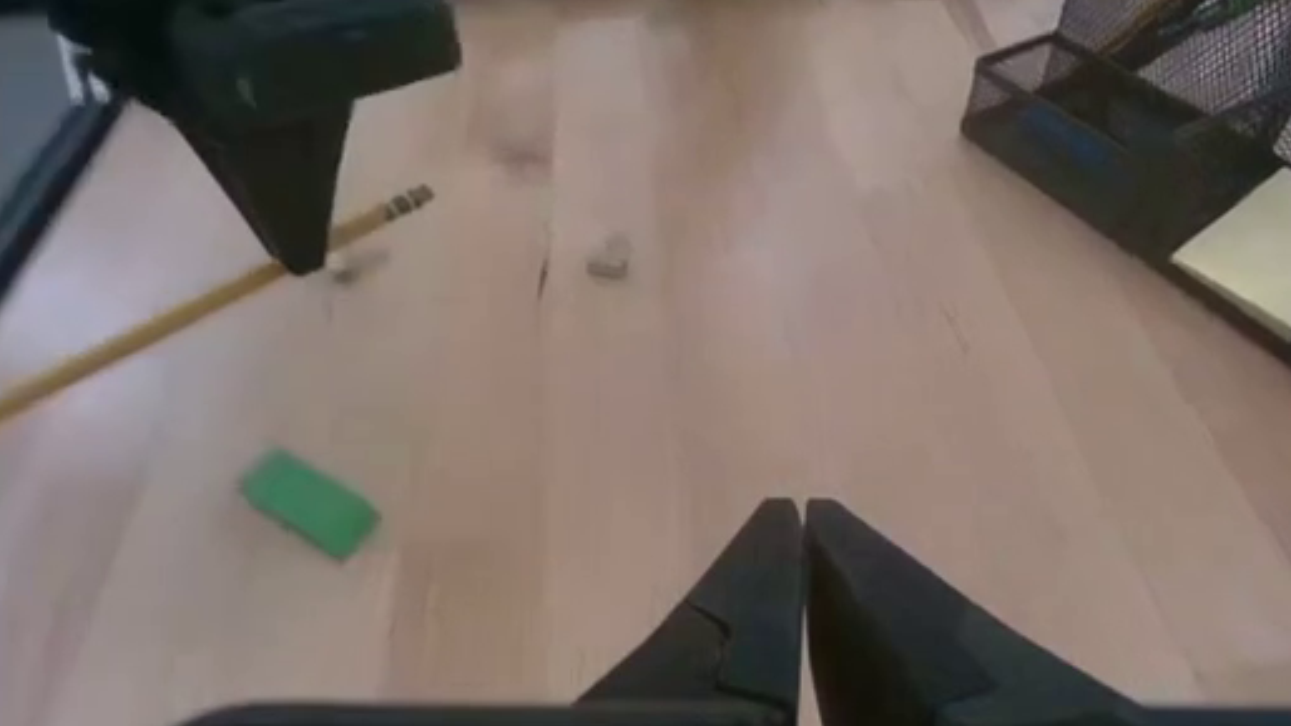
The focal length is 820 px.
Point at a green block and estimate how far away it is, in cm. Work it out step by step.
Pixel: (287, 488)
Edges: (292, 528), (326, 476)
Apparent size = sqrt((326 - 292)^2 + (528 - 476)^2) = 62 px
Actual size ≈ 2.0 cm
Distance from the camera = focal length * actual size / apparent size = 820 * 2.0 / 62 = 26.5 cm
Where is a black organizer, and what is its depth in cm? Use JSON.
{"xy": [1078, 91], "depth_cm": 39.5}
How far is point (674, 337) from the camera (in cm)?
32.3
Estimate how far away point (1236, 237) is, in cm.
33.4
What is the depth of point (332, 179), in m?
0.261
